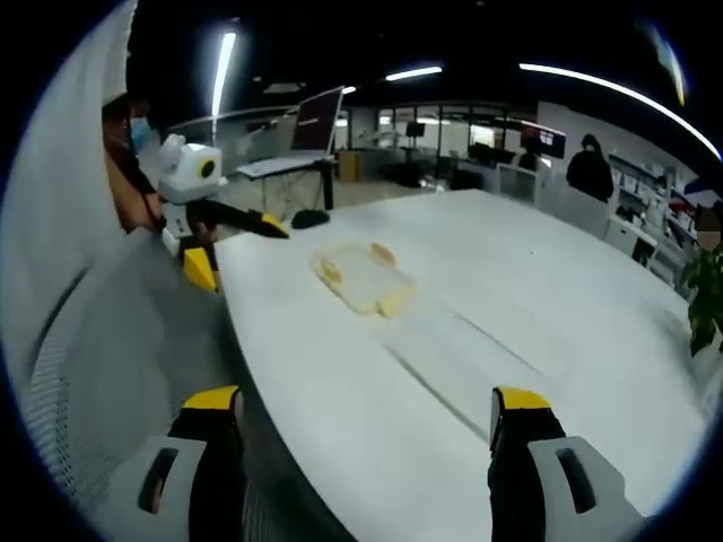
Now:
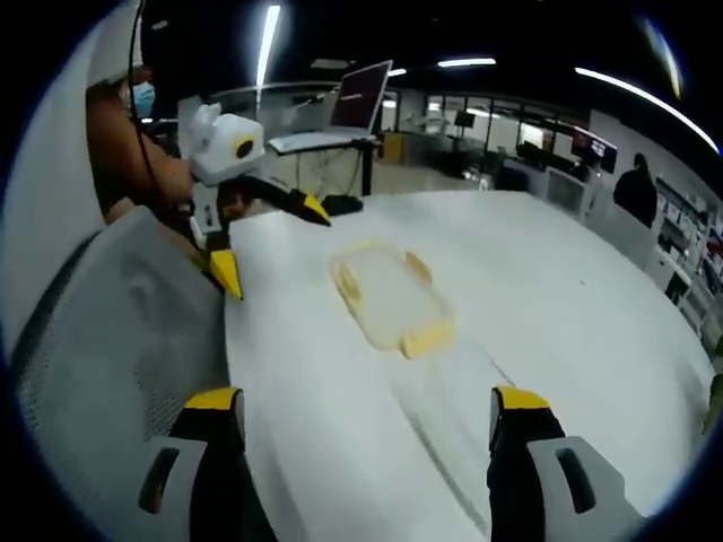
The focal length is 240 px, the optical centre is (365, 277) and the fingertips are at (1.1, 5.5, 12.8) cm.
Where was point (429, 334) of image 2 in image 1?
[400, 299]
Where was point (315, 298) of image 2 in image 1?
[303, 286]
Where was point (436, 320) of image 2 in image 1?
[404, 289]
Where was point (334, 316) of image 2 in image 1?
[318, 298]
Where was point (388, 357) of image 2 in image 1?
[368, 319]
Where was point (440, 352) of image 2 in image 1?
[410, 311]
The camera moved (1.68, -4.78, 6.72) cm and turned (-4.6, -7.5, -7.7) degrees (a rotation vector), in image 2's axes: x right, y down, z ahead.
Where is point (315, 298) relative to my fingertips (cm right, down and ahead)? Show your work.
In image 1: (303, 286)
Lens distortion: small
Corrected for the turn = (303, 286) rotated by (4.6, 7.5, 7.7) degrees = (336, 261)
Shift in y = 261 - 298 = -37 px
Pixels from centre = 261 - 277 = -16 px
Depth = (focal length * move down - pixels from centre * move ahead) / shift = (240 * (-4.78) - (-16) * 6.72) / (-37) = (-1147.2 - (-107.52)) / (-37) = -1039.68 / (-37) = 28.1 cm
Right of the camera = (x - centre x) * depth / focal length = (315 - 365) * 28.1 / 240 = -5.9 cm
Down from the camera = (y - centre y) * depth / focal length = (298 - 277) * 28.1 / 240 = 2.5 cm
Offset = (right, down, depth) - fingertips = (-5.9, 2.5, 28.1) - (1.1, 5.5, 12.8) = (-7.0, -3.0, 15.3) cm
Is that point where the fingertips would close? no
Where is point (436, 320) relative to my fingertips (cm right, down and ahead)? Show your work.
In image 1: (404, 289)
Lens distortion: small
Corrected for the turn = (404, 289) rotated by (4.6, 7.5, 7.7) degrees = (436, 277)
Shift in y = 277 - 320 = -43 px
Pixels from centre = 277 - 277 = 0 px
Depth = (focal length * move down - pixels from centre * move ahead) / shift = (240 * (-4.78) - 0 * 6.72) / (-43) = (-1147.2 - 0) / (-43) = -1147.2 / (-43) = 26.7 cm
Right of the camera ~ 8.3 cm
Down from the camera ~ 4.9 cm
Offset = (right, down, depth) - fingertips = (8.3, 4.9, 26.7) - (1.1, 5.5, 12.8) = (7.2, -0.6, 13.9) cm
Is that point where the fingertips would close? no
